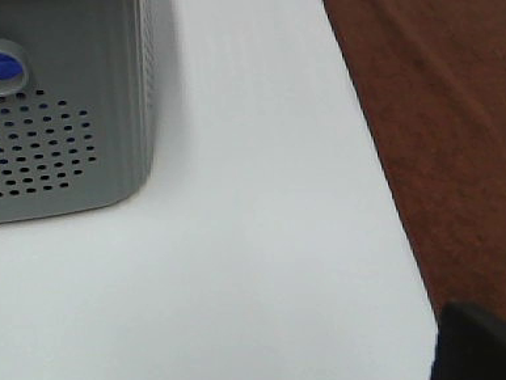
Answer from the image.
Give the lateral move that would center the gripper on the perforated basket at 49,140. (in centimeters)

9.1 centimeters left

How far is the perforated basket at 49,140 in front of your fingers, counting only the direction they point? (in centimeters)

approx. 26.7 centimeters

